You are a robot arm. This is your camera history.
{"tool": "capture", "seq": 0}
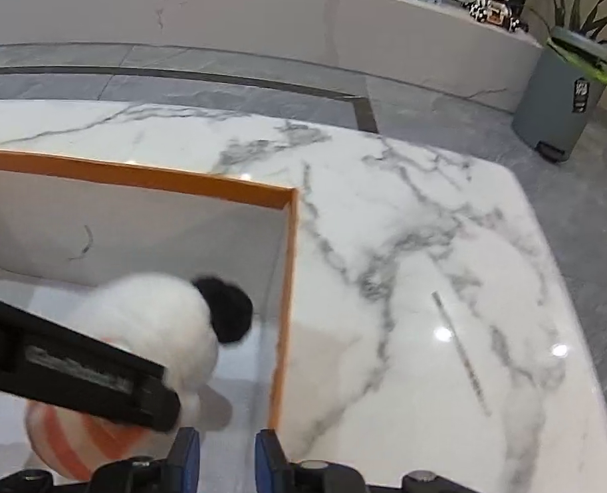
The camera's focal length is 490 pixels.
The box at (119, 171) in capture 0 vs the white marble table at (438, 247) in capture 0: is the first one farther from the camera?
no
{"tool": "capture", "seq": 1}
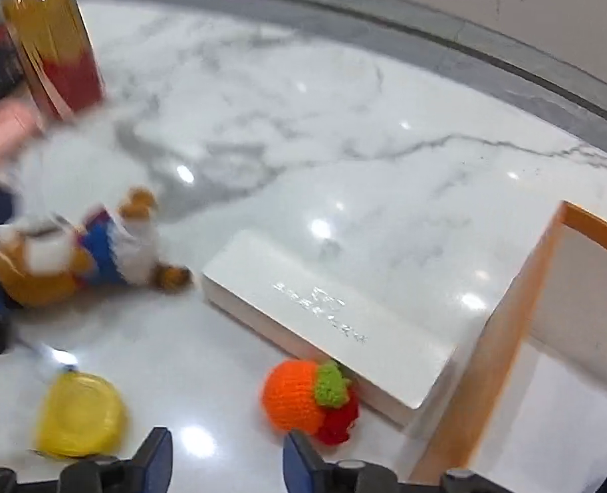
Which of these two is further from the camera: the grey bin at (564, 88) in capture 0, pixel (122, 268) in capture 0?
the grey bin at (564, 88) in capture 0
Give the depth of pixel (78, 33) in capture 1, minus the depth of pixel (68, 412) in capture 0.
9.0 inches
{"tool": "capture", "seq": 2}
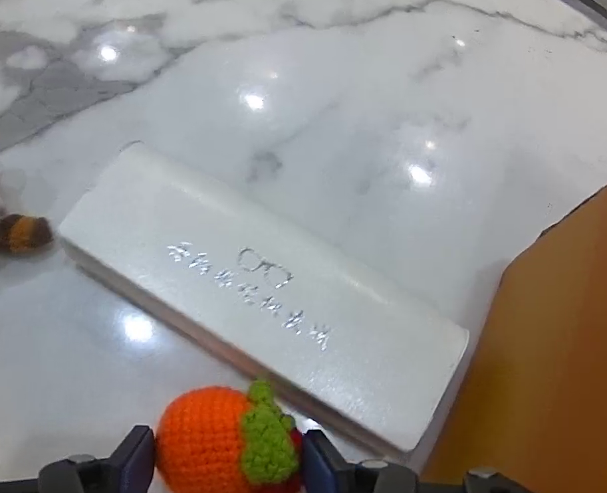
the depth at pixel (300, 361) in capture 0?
12.8 inches
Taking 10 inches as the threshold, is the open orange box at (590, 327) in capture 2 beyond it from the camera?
no
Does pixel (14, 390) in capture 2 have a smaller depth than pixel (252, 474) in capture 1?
yes
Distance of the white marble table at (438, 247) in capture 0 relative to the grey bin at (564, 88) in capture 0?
51.4 inches
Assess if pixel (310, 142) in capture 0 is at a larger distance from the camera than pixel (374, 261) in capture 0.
yes
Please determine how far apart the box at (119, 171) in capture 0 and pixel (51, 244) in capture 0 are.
3.3 inches
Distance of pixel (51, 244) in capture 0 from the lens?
11.7 inches
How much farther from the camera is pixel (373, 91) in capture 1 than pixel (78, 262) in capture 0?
6.4 inches
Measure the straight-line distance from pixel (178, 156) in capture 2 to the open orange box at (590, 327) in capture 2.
7.1 inches
